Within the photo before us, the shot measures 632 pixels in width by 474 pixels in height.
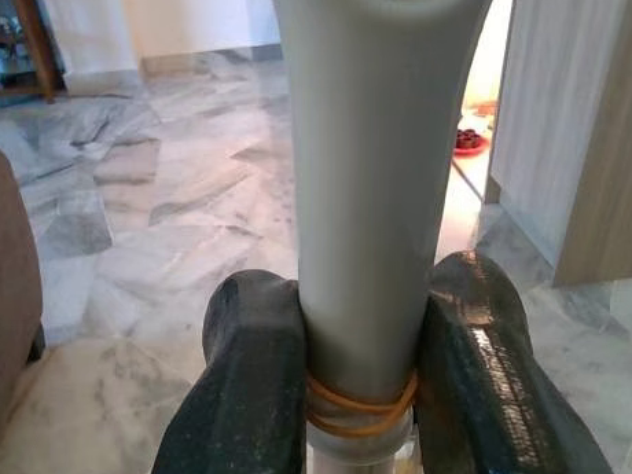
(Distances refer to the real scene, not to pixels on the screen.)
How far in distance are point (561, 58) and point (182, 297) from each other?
0.943m

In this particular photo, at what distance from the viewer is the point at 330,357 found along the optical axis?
84 millimetres

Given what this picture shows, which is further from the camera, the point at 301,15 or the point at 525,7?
the point at 525,7

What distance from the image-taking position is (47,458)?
95.4 centimetres

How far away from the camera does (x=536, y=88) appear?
4.018 feet

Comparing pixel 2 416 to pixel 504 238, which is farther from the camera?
pixel 504 238

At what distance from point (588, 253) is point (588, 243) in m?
0.026

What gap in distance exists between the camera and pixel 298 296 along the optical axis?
0.086m

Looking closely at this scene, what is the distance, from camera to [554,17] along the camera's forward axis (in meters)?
1.130

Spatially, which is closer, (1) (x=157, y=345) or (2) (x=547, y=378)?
(2) (x=547, y=378)

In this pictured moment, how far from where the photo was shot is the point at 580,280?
4.026 ft

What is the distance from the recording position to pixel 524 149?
130.9cm

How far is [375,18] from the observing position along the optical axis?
0.193ft

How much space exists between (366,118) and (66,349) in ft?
4.117

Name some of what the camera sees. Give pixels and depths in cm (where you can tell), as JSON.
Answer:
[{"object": "orange rubber band", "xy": [355, 427]}, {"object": "broom handle", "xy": [356, 216], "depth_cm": 7.0}]

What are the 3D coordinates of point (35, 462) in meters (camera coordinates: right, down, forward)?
(-0.485, 0.389, 0.948)

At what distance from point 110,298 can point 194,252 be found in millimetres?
237

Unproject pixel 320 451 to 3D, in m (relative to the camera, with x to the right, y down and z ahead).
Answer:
(0.001, 0.036, 0.094)
